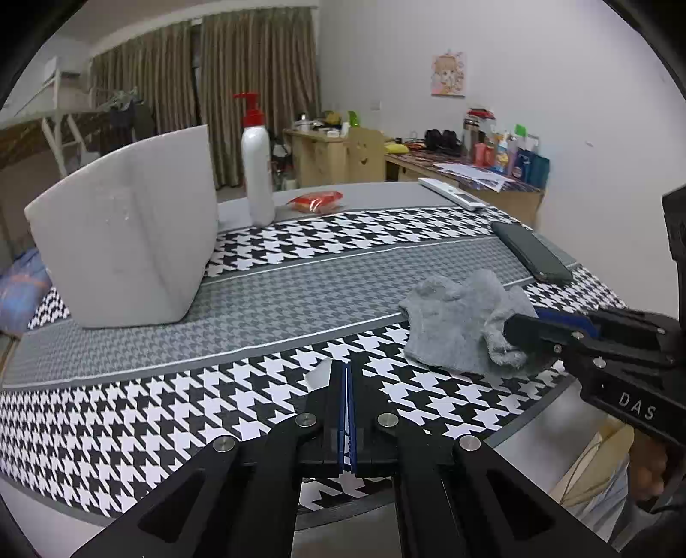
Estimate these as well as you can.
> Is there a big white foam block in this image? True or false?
true
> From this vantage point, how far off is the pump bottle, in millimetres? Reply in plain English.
The distance from the camera to the pump bottle is 316mm.
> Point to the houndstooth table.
[274, 295]
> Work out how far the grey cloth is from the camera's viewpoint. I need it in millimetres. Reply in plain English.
The z-distance from the camera to the grey cloth is 175mm.
